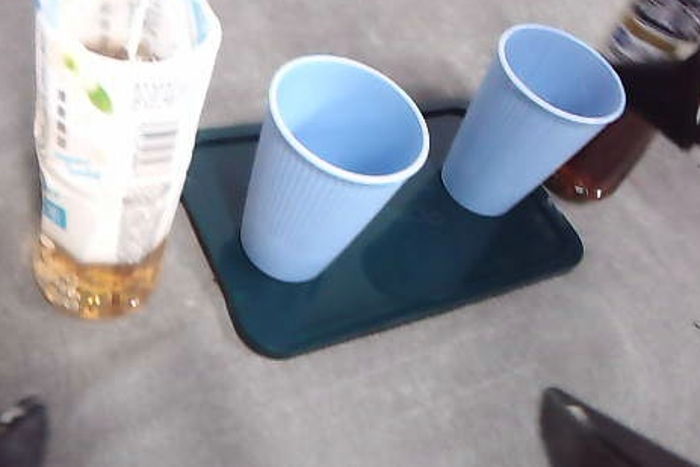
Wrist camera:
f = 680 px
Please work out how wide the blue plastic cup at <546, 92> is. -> about 2.9 inches
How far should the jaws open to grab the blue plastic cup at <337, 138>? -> about 2.9 inches
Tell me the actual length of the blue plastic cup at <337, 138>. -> about 4.7 inches
